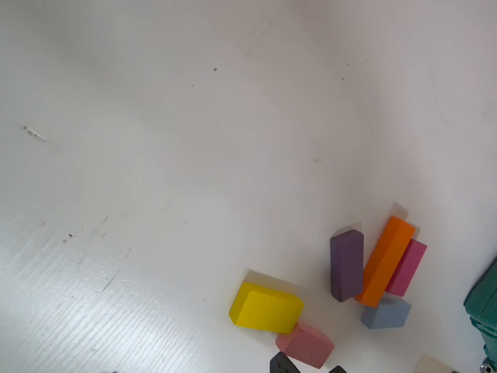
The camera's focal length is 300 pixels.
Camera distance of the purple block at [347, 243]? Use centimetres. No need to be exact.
27
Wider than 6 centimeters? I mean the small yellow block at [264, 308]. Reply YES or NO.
NO
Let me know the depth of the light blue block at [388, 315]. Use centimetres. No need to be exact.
33
